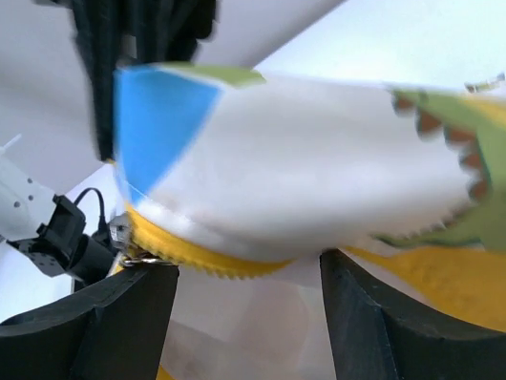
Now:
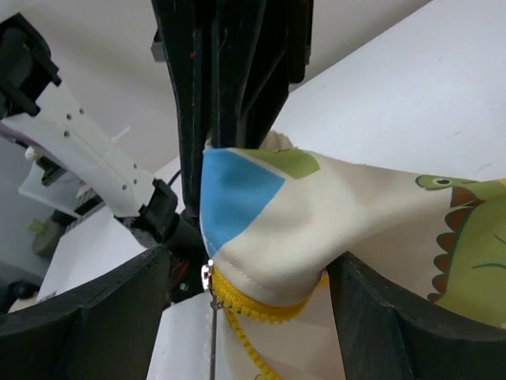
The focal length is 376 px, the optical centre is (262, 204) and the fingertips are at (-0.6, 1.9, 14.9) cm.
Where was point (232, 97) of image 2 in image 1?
[152, 7]
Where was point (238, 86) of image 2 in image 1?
out of view
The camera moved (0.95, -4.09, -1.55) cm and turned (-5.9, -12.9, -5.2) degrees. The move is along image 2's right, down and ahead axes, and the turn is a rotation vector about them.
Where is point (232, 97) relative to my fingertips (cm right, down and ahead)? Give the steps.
Same point in image 1: (152, 7)
Lens distortion: small
Without the rotation = (152, 7) rotated by (5.9, 12.9, 5.2) degrees = (256, -43)
Shift in y = -43 − 97 = -140 px
Pixels from centre = -43 − 204 = -247 px
Depth = (focal length × move down − pixels from centre × move ahead) / shift = (376 × (-4.09) − (-247) × (-1.55)) / (-140) = (-1537.84 − 382.85) / (-140) = -1920.69 / (-140) = 13.7 cm
Right of the camera = (x − centre x) × depth / focal length = (232 − 262) × 13.7 / 376 = -1.1 cm
Down from the camera = (y − centre y) × depth / focal length = (97 − 204) × 13.7 / 376 = -3.9 cm
Offset = (right, down, depth) − fingertips = (-1.1, -3.9, 13.7) − (-0.6, 1.9, 14.9) = (-0.5, -5.8, -1.2) cm
Would closing now pinch that exact spot? no
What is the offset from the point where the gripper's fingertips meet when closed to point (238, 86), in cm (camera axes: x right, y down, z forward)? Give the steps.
Same point in image 1: out of view, so can't triangulate
Estimated depth ≈ 13.4 cm
Right of the camera = (x − centre x) × depth / focal length = (238 − 262) × 13.4 / 376 = -0.9 cm
Down from the camera = (y − centre y) × depth / focal length = (86 − 204) × 13.4 / 376 = -4.2 cm
Offset = (right, down, depth) − fingertips = (-0.9, -4.2, 13.4) − (-0.6, 1.9, 14.9) = (-0.3, -6.1, -1.5) cm
Would closing now pinch that exact spot? no
